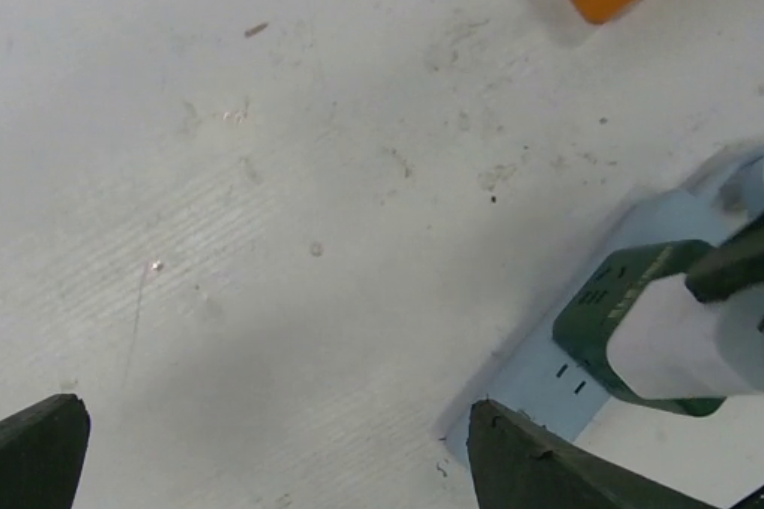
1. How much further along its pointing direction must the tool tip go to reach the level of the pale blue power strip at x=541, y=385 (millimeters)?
100mm
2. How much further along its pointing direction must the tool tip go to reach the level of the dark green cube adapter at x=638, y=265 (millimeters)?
118mm
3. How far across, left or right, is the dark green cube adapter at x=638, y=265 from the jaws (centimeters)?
right: 14.9cm
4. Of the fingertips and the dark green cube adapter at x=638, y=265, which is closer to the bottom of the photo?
the fingertips
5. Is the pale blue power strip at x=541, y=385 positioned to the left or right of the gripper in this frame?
right
